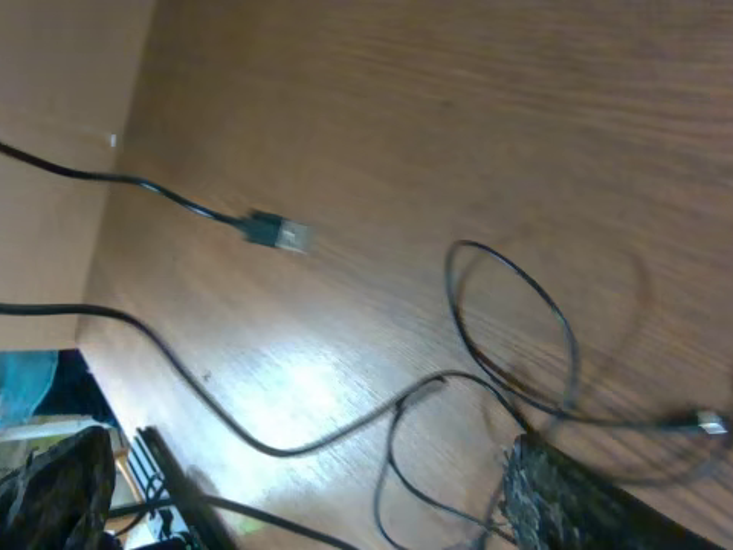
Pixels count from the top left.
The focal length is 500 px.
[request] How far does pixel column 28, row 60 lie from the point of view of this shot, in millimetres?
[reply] Somewhere near 677mm.
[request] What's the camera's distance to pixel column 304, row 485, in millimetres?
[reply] Depth: 443mm.
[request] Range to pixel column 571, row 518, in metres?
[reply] Close to 0.076m.
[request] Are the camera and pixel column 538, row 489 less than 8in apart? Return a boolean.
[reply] True
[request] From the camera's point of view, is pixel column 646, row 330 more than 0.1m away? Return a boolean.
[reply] True
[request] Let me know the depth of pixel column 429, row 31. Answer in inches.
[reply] The depth is 15.7in.
